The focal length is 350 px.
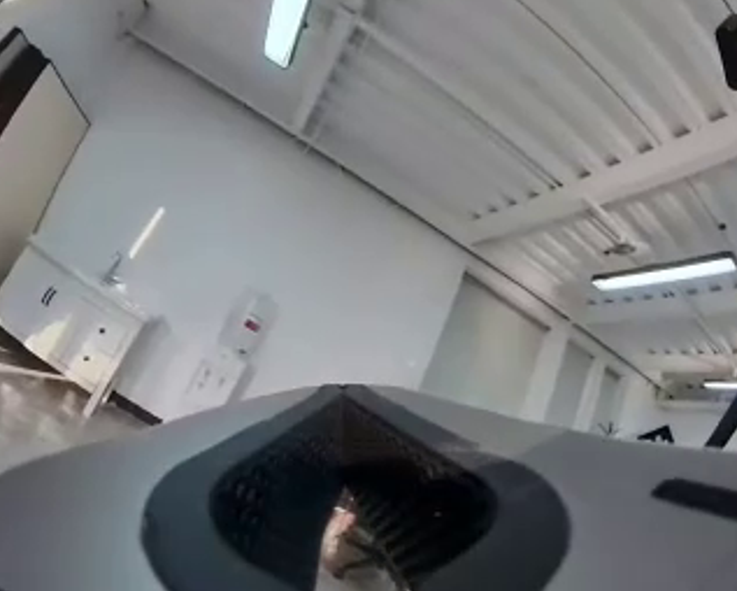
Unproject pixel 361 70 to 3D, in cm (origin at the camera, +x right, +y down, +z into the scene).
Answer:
(-3.1, -162.2, 220.1)

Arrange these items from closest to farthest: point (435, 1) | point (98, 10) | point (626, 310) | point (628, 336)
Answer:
point (435, 1) → point (98, 10) → point (626, 310) → point (628, 336)

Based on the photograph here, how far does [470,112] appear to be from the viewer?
7.180ft

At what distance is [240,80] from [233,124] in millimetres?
437

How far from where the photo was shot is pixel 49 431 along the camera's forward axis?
5.116 feet

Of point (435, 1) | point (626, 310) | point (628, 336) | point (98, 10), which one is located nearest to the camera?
point (435, 1)

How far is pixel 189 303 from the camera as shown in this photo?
2741mm

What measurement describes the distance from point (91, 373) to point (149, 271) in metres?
0.963

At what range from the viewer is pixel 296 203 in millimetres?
3126

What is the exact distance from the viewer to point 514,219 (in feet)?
9.778

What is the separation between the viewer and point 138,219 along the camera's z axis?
8.449 feet

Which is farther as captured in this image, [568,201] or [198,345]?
[198,345]

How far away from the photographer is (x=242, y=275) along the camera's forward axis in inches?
114.98

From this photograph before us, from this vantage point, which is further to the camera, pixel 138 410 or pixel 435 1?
pixel 138 410

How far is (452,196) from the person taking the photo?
10.833ft

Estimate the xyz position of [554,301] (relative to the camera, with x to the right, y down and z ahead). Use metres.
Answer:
(2.264, 0.134, 4.105)

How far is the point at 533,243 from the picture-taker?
11.374 feet

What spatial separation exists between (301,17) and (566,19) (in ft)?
4.682

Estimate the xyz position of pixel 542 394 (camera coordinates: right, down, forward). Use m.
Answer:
(2.145, 1.279, 4.217)

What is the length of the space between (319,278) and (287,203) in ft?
2.482

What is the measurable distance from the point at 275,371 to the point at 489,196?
244.9cm

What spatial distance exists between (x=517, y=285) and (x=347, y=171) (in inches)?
94.94

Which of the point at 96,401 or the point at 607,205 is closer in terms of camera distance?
the point at 96,401
